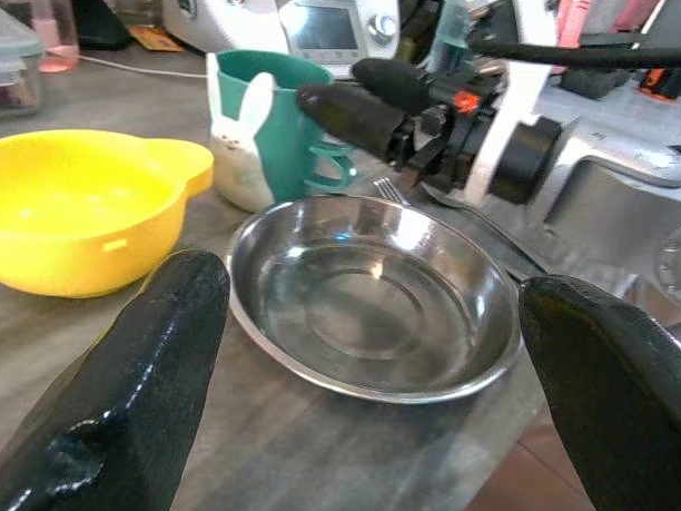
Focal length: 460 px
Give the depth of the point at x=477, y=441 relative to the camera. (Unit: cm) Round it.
21 centimeters

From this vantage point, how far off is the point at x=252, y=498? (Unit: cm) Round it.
17 centimeters

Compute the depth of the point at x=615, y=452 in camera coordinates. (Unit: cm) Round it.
7 centimeters

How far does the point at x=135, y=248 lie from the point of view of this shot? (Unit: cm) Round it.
21 centimeters

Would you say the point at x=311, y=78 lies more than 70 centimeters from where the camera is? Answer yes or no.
no

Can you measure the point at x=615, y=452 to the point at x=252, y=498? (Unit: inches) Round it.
6 inches

